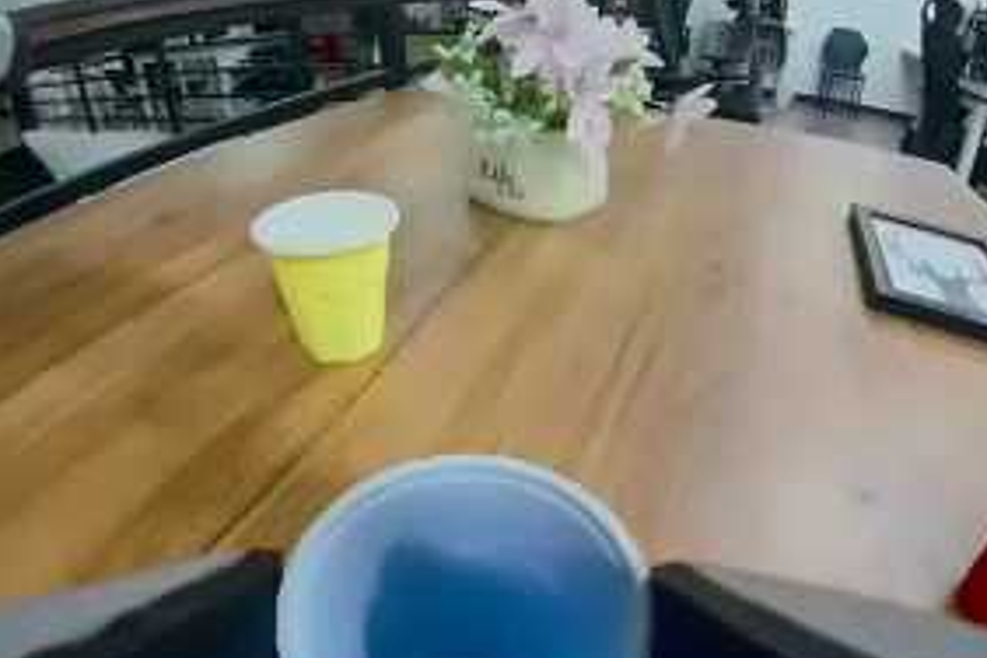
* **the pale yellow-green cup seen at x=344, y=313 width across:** 2 in
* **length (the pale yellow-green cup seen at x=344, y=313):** 4 in
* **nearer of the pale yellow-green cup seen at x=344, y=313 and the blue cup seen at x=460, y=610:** The blue cup
